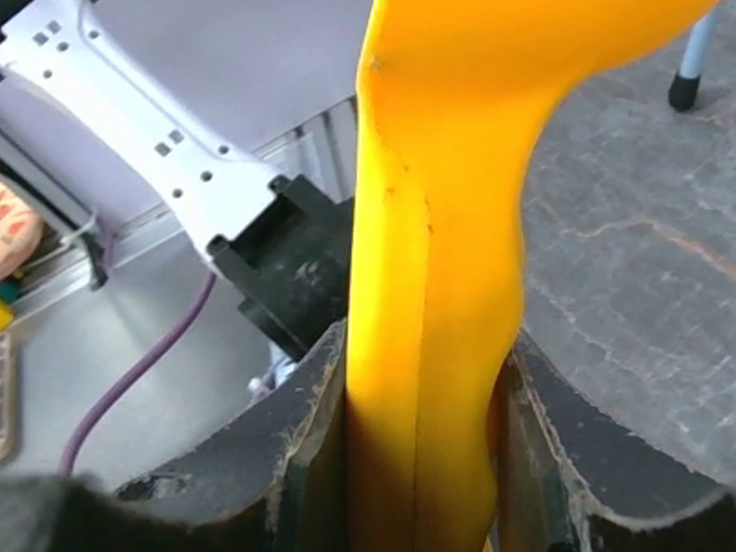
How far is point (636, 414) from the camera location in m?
0.41

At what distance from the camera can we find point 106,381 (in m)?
0.66

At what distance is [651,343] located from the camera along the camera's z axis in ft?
1.43

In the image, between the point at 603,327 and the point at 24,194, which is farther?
the point at 24,194

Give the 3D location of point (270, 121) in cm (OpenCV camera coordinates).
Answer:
(-8.9, -14.5, 74.3)

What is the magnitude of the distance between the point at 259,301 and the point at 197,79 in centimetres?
36.1

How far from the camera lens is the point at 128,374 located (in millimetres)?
613

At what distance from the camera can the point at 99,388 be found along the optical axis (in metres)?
0.66

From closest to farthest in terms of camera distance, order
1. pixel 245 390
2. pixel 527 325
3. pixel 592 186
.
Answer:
1. pixel 527 325
2. pixel 592 186
3. pixel 245 390

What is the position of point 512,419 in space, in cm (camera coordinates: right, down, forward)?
(2.0, 1.9, 10.5)

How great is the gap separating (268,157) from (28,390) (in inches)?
11.47

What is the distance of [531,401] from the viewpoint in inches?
4.01

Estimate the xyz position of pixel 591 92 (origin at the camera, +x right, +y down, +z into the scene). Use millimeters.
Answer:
(172, -141, 587)

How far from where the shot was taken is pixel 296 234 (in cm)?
41.6

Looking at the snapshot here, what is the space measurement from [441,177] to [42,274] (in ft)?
2.56

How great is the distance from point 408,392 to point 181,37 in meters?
0.62

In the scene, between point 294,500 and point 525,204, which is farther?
point 525,204

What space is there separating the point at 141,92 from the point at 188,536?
0.43 metres

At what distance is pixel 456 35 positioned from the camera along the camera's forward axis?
91mm

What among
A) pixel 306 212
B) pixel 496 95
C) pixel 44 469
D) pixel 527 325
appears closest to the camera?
pixel 496 95

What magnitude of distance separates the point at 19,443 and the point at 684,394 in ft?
1.71

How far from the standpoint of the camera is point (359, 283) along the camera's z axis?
10.5 cm

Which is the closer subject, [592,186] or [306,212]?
[306,212]
